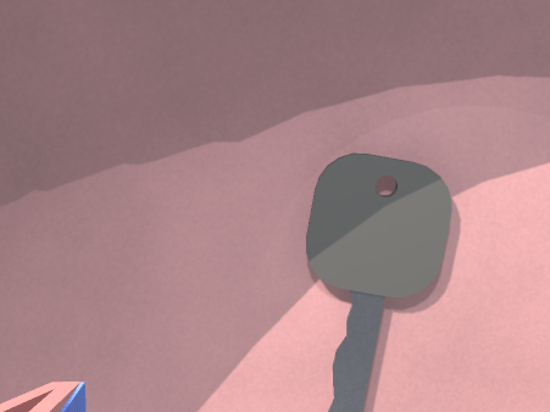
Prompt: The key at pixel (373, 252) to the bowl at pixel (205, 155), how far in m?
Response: 0.035 m

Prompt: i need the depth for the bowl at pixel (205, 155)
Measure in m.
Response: 0.131 m

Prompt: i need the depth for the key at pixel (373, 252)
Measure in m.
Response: 0.133 m

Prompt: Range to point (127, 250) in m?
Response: 0.131 m

